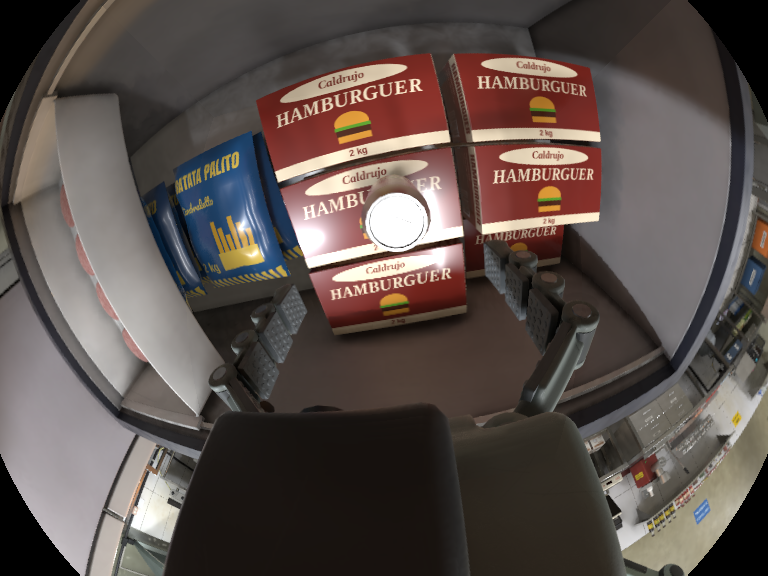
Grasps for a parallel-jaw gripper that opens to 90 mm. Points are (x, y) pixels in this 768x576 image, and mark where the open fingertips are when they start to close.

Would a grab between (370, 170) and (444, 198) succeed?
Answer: No

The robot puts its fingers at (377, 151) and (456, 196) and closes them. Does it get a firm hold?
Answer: No

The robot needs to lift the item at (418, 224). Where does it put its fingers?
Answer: [[352, 218], [438, 206]]

